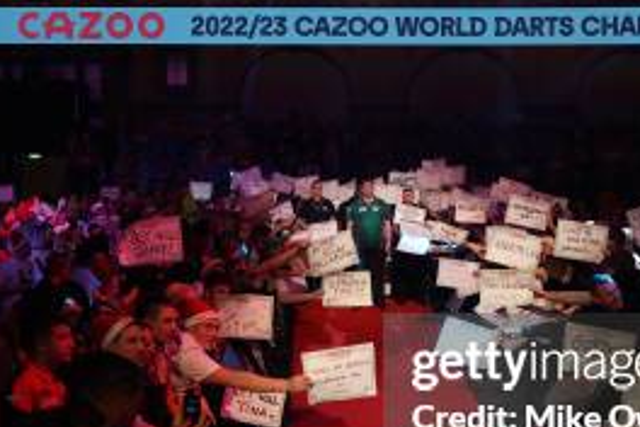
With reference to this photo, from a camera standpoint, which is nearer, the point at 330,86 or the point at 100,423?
the point at 100,423

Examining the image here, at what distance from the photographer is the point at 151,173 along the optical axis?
23.5 meters

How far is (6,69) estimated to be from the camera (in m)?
26.5

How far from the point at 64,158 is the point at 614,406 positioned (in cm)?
1571

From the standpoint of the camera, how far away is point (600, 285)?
8.09 meters

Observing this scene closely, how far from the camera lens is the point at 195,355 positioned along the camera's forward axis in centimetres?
581

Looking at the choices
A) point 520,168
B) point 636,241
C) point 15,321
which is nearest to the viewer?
point 15,321

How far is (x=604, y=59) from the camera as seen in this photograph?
1060 inches

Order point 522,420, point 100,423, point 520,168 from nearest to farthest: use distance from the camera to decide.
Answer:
1. point 100,423
2. point 522,420
3. point 520,168

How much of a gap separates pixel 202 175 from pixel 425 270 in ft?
30.8

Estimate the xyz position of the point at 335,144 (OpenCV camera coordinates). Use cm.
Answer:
(34, -155, 2413)

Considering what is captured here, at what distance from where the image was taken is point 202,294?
7.90 m

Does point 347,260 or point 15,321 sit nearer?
point 15,321

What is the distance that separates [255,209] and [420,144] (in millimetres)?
12531

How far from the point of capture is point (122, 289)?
884cm

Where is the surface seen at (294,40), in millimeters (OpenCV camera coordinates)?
(-277, -1846, 11449)

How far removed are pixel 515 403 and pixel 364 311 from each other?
4937mm

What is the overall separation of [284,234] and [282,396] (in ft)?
21.7

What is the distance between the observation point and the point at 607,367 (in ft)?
21.0

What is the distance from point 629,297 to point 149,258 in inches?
140

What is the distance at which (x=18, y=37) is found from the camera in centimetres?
1107

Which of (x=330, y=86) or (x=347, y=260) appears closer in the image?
(x=347, y=260)

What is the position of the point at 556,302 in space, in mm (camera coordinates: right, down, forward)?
(1896, 714, 8788)
